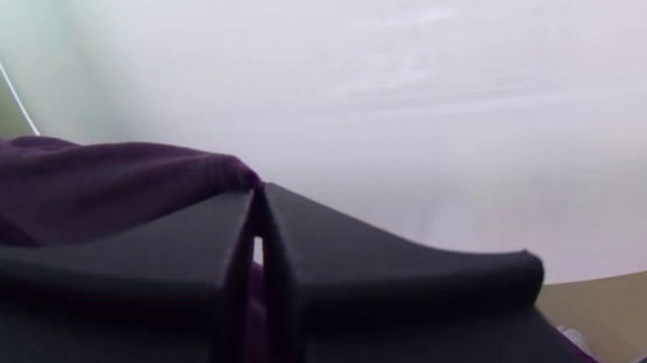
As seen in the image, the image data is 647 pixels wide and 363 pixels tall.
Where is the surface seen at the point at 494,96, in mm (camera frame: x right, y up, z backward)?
(235, 102, -507)

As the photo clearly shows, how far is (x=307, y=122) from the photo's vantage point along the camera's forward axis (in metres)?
0.632

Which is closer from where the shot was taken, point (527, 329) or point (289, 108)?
point (527, 329)

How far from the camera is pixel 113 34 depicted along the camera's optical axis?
63.5 centimetres

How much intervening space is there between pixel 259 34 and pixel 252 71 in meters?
0.065

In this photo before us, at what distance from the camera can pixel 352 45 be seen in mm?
520

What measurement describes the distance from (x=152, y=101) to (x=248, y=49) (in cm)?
26.4

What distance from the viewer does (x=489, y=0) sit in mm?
424

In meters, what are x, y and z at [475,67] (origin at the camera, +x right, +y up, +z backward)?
(0.203, 0.138, -0.488)

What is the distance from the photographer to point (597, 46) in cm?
41.3

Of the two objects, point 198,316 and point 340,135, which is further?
point 340,135

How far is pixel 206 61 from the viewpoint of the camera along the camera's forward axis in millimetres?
612

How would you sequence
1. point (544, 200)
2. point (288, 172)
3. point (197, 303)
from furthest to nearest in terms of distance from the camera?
point (288, 172)
point (544, 200)
point (197, 303)

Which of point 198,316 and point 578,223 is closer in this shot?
point 198,316

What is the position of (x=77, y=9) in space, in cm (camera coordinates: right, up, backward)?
(-47.6, 31.6, -62.4)

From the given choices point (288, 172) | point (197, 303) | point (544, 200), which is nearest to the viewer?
point (197, 303)

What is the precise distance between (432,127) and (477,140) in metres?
0.070

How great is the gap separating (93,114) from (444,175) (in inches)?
29.68

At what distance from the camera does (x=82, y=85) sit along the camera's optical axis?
2.497ft

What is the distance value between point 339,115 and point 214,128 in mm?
242

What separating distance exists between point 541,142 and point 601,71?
13.7cm

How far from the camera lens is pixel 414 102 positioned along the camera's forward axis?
1.804 ft

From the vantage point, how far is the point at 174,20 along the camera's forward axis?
575 millimetres
